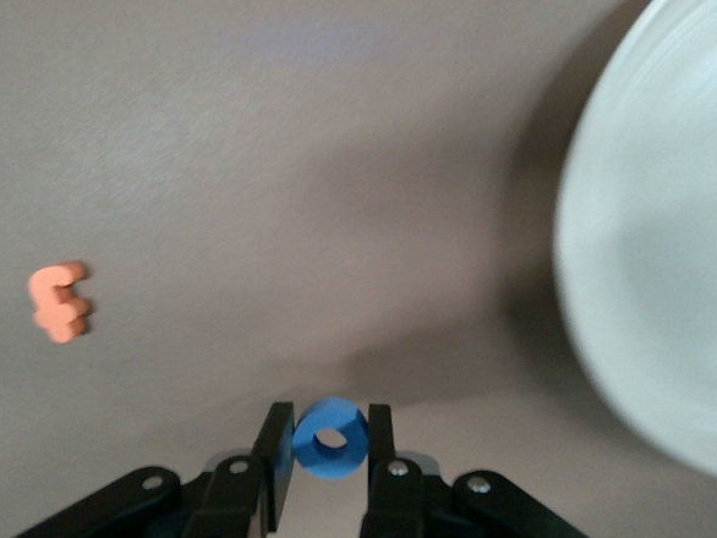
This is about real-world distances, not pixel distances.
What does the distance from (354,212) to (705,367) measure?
0.473 ft

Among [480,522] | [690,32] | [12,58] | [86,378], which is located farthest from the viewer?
[86,378]

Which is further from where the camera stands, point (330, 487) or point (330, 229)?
point (330, 487)

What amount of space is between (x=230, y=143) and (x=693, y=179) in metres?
0.16

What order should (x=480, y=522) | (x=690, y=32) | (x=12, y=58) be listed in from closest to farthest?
(x=480, y=522) → (x=690, y=32) → (x=12, y=58)

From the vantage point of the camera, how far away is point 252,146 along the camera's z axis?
17.0 centimetres

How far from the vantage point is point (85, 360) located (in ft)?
0.64

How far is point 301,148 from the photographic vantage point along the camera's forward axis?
170mm

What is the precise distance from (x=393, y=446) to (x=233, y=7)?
0.494 ft

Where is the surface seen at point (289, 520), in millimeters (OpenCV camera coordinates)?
(-31, 111, 210)

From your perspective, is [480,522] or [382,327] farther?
[382,327]

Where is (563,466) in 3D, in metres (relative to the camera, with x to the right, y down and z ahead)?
(0.086, 0.083, 0.197)

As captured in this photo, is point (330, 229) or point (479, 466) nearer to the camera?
point (330, 229)

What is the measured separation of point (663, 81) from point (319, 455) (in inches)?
6.44

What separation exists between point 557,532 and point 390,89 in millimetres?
137

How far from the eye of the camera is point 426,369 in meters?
0.19

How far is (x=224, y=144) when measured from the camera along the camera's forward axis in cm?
17.0

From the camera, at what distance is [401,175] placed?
0.17 metres

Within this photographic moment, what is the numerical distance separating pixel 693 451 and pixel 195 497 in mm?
166

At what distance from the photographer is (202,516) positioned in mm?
95

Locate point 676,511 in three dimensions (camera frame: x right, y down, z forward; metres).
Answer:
(0.135, 0.104, 0.200)

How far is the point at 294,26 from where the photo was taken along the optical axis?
16.0 cm

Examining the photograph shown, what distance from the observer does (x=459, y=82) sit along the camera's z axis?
16.1 cm
